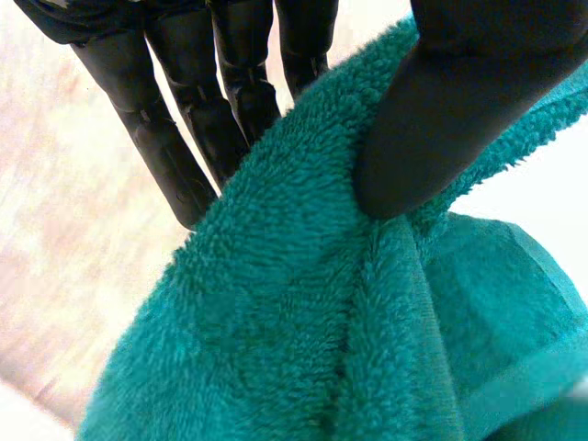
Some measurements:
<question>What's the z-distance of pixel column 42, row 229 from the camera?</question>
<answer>~18 in.</answer>
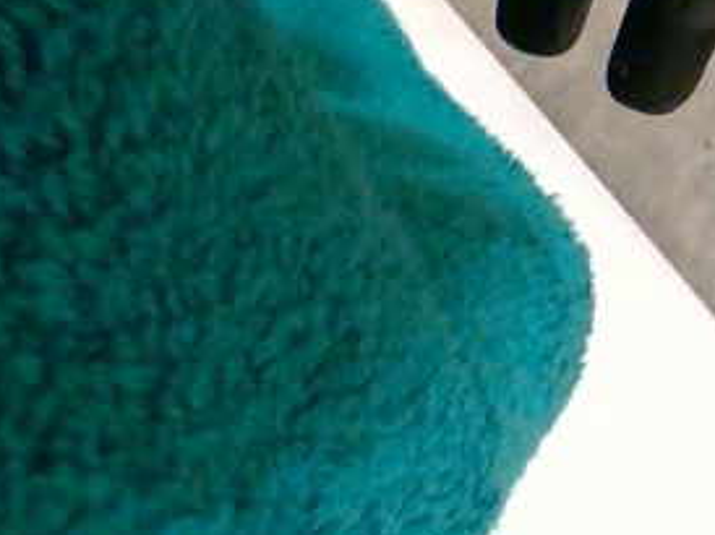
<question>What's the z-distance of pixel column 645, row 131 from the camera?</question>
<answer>~24 in.</answer>
